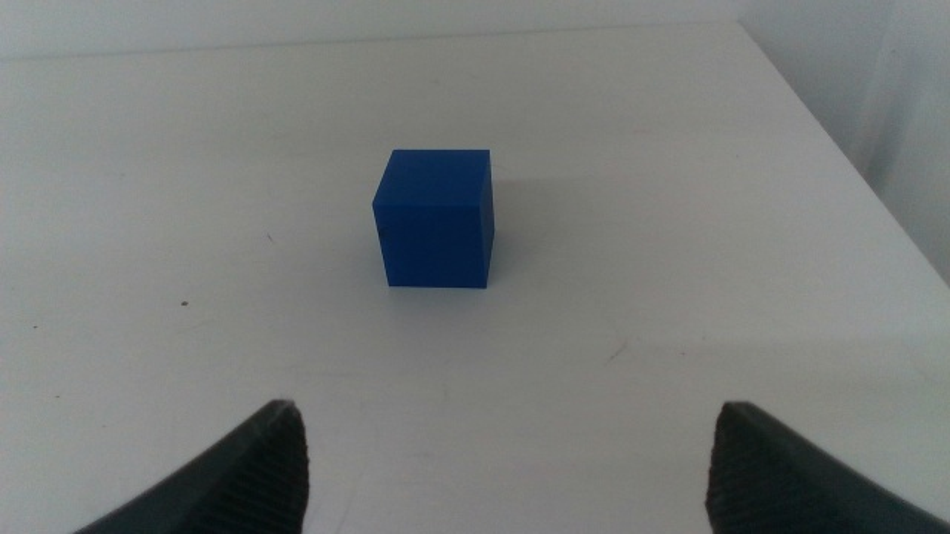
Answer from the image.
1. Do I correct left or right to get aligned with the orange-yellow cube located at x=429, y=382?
Not in the image
